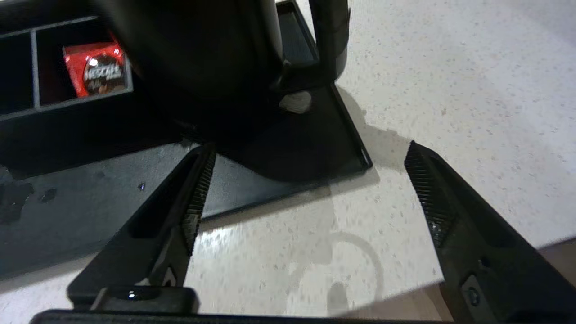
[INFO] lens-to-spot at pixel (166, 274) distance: 2.8 in
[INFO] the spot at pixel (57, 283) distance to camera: 9.4 in
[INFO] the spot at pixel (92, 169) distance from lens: 11.2 in
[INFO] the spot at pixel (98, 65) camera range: 10.9 in
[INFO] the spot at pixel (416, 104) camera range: 11.5 in
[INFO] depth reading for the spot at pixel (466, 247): 3.1 in
